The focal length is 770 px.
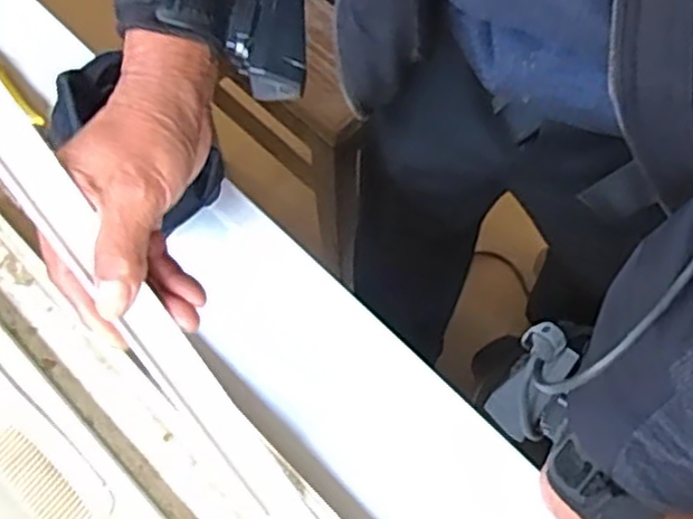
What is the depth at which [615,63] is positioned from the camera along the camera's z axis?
0.294 meters

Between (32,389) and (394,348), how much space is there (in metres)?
0.254

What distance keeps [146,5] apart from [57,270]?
0.456 ft

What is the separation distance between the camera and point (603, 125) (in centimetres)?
45.6

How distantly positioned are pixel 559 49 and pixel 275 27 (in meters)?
0.158

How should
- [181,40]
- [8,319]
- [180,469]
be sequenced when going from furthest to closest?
[8,319] → [180,469] → [181,40]

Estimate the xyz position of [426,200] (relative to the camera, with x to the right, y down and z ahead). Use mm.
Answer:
(86, -62, 830)

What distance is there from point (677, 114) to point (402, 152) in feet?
1.208

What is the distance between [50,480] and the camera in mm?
514

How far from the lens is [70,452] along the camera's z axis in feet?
1.700

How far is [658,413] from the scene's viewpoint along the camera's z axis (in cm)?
35.0

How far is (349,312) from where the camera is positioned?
22.17 inches

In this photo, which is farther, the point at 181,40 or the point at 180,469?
the point at 180,469

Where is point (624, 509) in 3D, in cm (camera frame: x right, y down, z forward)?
(14.5, 13.1, 39.6)

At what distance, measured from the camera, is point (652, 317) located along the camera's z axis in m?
0.317

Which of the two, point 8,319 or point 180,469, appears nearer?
point 180,469

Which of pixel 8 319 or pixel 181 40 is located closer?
pixel 181 40

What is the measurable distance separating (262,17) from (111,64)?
0.711 feet

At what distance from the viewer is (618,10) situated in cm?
27.3

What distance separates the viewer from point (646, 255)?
0.346 metres

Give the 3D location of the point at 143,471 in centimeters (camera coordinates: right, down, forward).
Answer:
(-13.3, 14.0, 50.7)

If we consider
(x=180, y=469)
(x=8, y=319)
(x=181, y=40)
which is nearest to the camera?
(x=181, y=40)

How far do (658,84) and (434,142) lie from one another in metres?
0.357
